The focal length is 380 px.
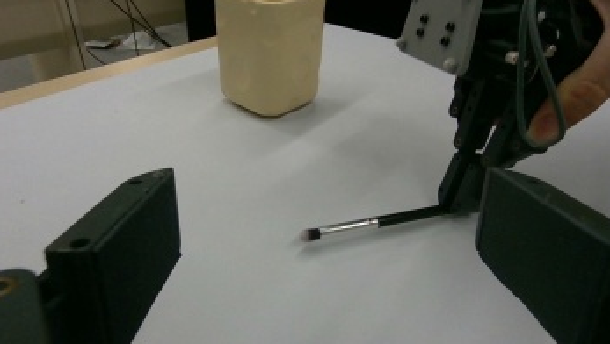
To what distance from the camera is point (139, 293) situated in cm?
7.7

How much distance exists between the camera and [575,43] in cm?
18.2

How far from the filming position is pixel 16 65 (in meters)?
1.69

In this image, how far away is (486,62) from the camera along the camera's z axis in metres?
0.21

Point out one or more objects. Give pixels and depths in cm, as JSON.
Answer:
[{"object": "thin black makeup brush", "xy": [375, 220], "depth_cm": 24.8}]

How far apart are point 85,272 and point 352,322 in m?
0.16

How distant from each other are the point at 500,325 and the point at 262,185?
175 millimetres

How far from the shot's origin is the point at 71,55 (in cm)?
151.5

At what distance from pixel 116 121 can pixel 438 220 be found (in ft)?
0.97

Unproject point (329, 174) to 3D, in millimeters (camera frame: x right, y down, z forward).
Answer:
(19, 2, 306)

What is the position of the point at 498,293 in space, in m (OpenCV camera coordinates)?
(0.111, 0.070, 0.222)

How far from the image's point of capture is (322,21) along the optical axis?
357mm

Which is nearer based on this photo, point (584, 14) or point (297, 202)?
point (584, 14)

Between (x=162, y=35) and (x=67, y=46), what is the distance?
40.3 centimetres

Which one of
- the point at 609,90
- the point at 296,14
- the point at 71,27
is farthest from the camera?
the point at 71,27

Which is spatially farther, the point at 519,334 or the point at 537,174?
the point at 537,174

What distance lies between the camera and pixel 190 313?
199 mm

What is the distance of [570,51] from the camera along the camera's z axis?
185 millimetres
